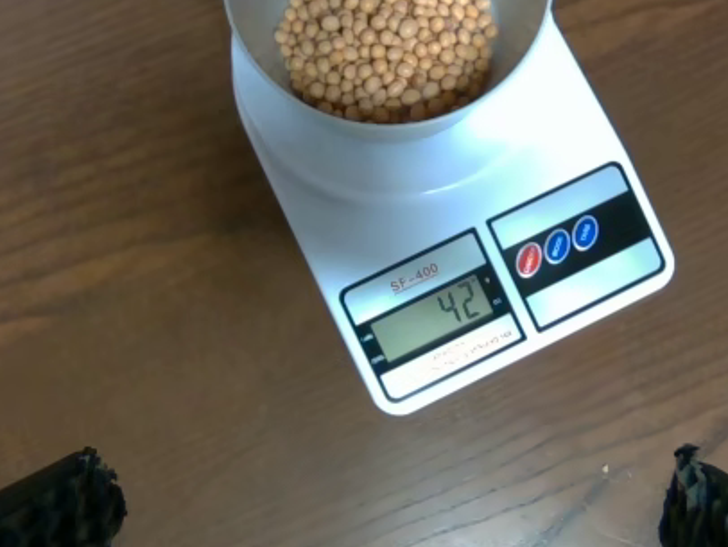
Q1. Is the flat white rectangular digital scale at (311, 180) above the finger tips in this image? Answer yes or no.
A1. Yes

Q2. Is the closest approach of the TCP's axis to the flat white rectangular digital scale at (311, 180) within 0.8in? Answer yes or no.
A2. No

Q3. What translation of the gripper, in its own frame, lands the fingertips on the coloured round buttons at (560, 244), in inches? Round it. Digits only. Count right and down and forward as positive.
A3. (+3, +1, +7)

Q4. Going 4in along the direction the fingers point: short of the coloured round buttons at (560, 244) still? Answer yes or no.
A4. Yes

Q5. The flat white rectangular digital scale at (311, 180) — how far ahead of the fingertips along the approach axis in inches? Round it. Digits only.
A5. 7

